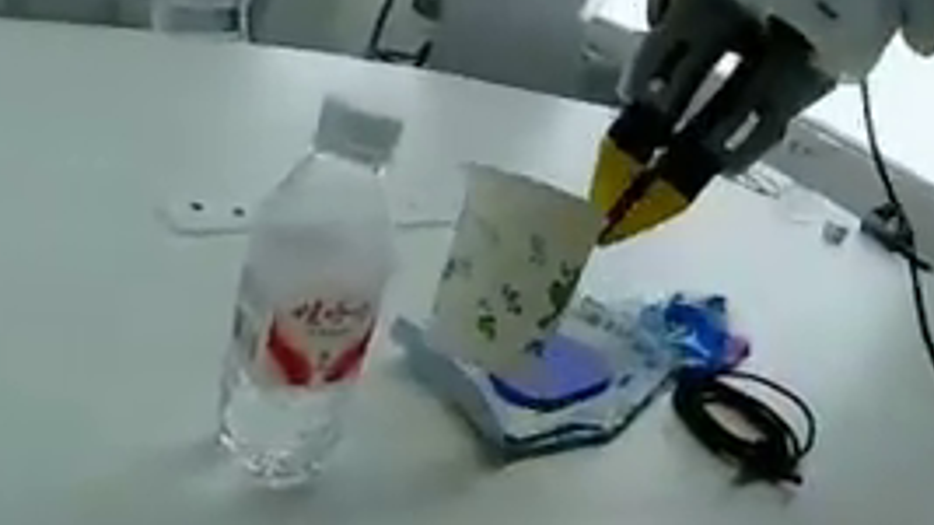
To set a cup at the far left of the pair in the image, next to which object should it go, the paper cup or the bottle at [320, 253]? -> The bottle.
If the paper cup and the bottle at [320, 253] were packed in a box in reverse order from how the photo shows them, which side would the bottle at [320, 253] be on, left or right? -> Right.
